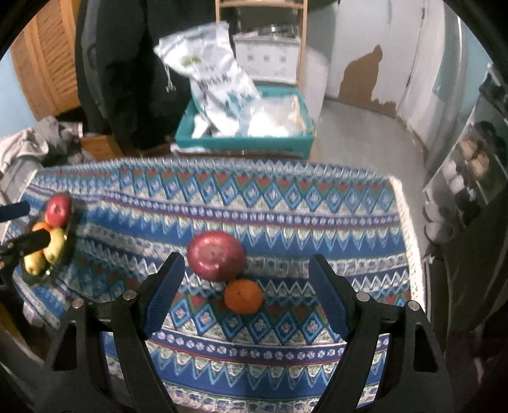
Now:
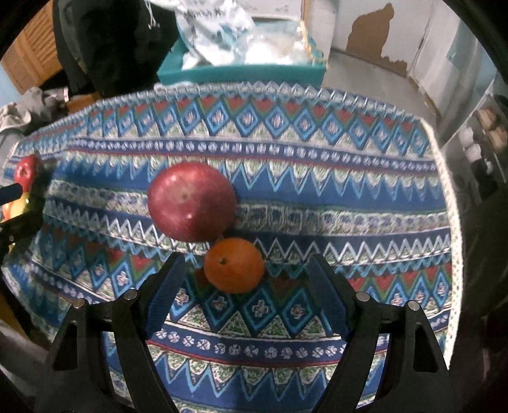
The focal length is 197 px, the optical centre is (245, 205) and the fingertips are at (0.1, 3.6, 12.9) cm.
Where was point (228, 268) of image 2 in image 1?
[241, 297]
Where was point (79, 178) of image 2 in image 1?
[115, 226]
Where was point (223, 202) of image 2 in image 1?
[238, 257]
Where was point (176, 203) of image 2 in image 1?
[208, 257]
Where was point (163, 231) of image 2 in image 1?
[198, 275]
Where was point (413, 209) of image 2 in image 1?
[375, 254]
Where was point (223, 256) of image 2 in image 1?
[238, 290]
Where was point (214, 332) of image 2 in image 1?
[229, 341]
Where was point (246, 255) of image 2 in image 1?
[252, 289]
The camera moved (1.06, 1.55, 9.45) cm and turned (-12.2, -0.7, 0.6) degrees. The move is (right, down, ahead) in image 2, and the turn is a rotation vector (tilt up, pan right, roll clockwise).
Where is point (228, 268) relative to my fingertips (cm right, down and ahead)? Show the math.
In image 1: (241, 297)
Lens distortion: too large to triangulate
Depth by eye ≈ 13.3 cm
Right of the camera ≈ -1.2 cm
Down from the camera ≈ 4.4 cm
Offset = (right, down, depth) - fingertips = (-1.2, 4.4, 13.3) - (0.1, 3.6, 12.9) = (-1.3, 0.8, 0.4) cm
Between the fingers? yes
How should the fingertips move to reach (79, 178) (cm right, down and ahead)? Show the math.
In image 1: (115, 226)
Lens distortion: too large to triangulate
Depth by eye ≈ 20.2 cm
Right of the camera ≈ -23.6 cm
Down from the camera ≈ -3.8 cm
Offset = (right, down, depth) - fingertips = (-23.6, -3.8, 20.2) - (0.1, 3.6, 12.9) = (-23.7, -7.4, 7.3) cm
Between the fingers? no
